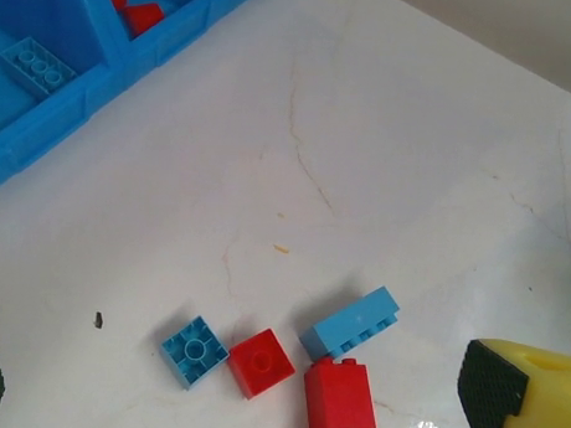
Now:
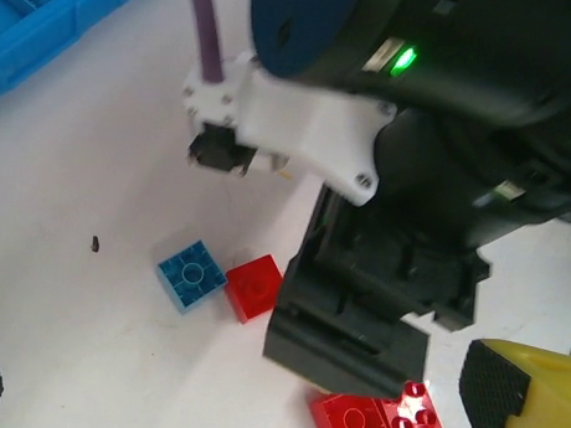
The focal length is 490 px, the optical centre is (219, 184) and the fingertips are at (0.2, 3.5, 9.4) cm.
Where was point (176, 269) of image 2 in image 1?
[179, 346]
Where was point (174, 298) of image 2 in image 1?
[178, 375]
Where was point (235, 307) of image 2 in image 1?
[239, 381]
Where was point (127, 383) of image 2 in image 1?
out of view
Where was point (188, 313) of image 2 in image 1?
[191, 389]
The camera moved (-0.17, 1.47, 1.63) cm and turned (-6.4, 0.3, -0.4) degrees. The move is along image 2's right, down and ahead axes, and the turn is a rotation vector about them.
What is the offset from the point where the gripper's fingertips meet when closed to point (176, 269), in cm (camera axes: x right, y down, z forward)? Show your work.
Same point in image 1: (179, 346)
Lens distortion: small
Corrected for the turn = (179, 346) rotated by (6.4, -0.3, 0.4) degrees = (177, 287)
Parallax in y = 287 - 269 = 18 px
Pixels from centre = 287 - 184 = 103 px
Depth = (focal length * move down - pixels from centre * move ahead) / parallax = (490 * 1.47 - 103 * 1.63) / 18 = (720.3 - 167.89) / 18 = 552.41 / 18 = 30.7 cm
Right of the camera = (x - centre x) * depth / focal length = (176 - 219) * 30.7 / 490 = -2.7 cm
Down from the camera = (y - centre y) * depth / focal length = (269 - 184) * 30.7 / 490 = 5.3 cm
From the fingertips = (right, down, depth) - fingertips = (-2.7, 5.3, 30.7) - (0.2, 3.5, 9.4) = (-2.9, 1.8, 21.3) cm
Between the fingers? no
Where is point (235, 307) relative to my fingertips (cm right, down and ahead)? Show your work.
Same point in image 1: (239, 381)
Lens distortion: small, but the shift is too small to rely on once the turn is undone
Estimated depth ≈ 30.4 cm
Right of the camera = (x - centre x) * depth / focal length = (235 - 219) * 30.4 / 490 = 1.0 cm
Down from the camera = (y - centre y) * depth / focal length = (307 - 184) * 30.4 / 490 = 7.6 cm
From the fingertips = (right, down, depth) - fingertips = (1.0, 7.6, 30.4) - (0.2, 3.5, 9.4) = (0.8, 4.1, 21.0) cm
Between the fingers? no
